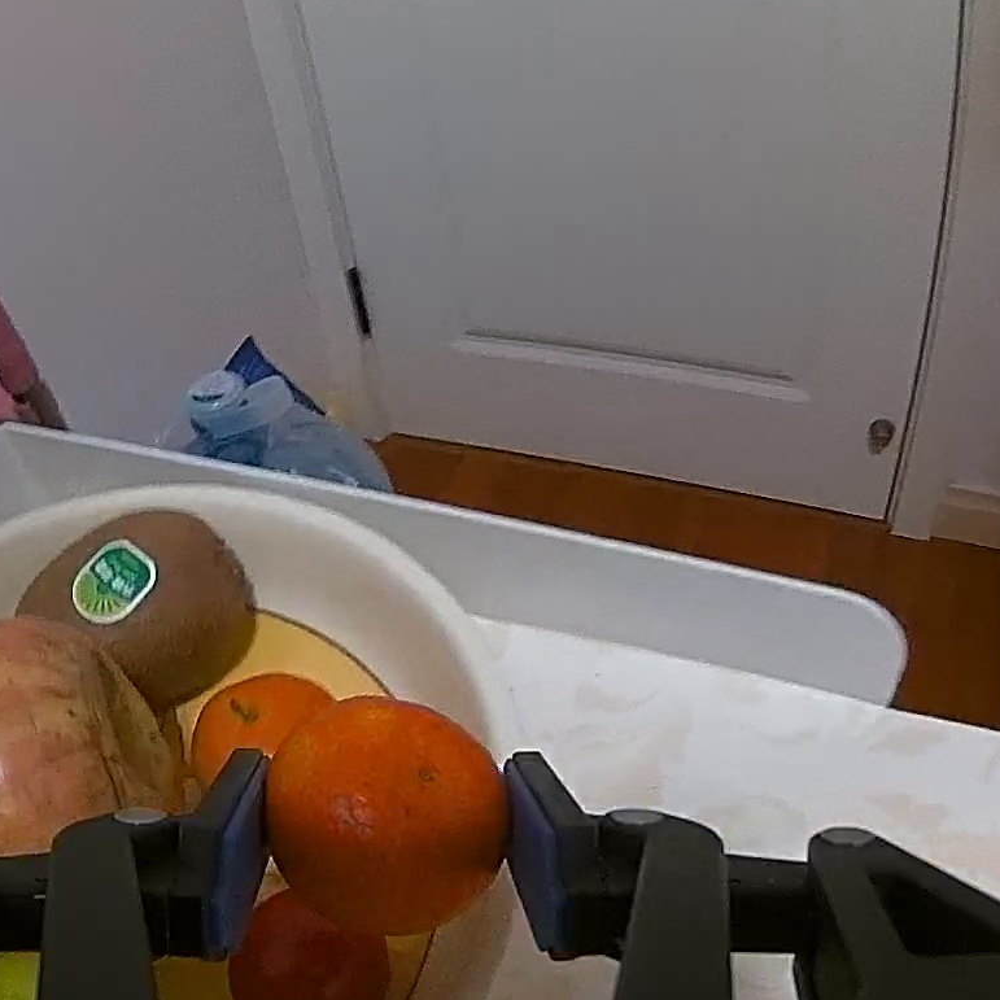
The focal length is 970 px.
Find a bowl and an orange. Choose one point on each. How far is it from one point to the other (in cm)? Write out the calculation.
Bowl: pixel (319, 570), depth ≈ 24.8 cm
Orange: pixel (384, 803), depth ≈ 11.8 cm
Difference in the image plane ≈ 3.1 cm
Depth difference = 24.8 - 11.8 = 13.0 cm
Total distance = sqrt(difference in the image plane^2 + depth difference^2) = sqrt(3.1^2 + 13.0^2) = 13.4 cm
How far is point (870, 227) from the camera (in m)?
0.946
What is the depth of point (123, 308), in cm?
102.8
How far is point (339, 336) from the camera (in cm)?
140.2
